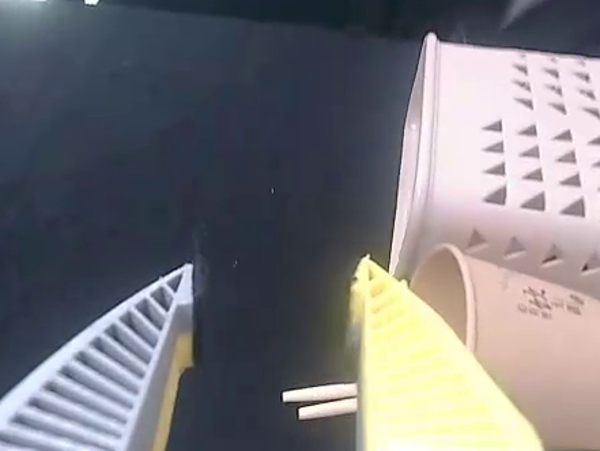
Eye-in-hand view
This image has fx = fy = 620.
How much distance separates the camera from pixel column 131, row 360, in centimetres? Roughly is fine.
=> 10
Which of pixel column 275, row 38 and pixel column 314, row 289 is at the greater distance from the camera?
=> pixel column 275, row 38
whats closer to the camera pixel column 317, row 215 or pixel column 112, row 448
=> pixel column 112, row 448
Pixel column 314, row 289 is how far from pixel column 80, row 180, in centimetres? Roughly is fine.
=> 16
Could you tell me how far apart pixel column 317, row 215 and pixel column 275, row 38 really are, in centimetres? Roughly is fine.
=> 20
Give the 3D distance separating pixel column 112, row 448 and pixel column 238, row 205. Give it in centimetres. Roughly is fine.
=> 28
Pixel column 238, row 205 — depth, in centimetres? Roughly is fine.
=> 36
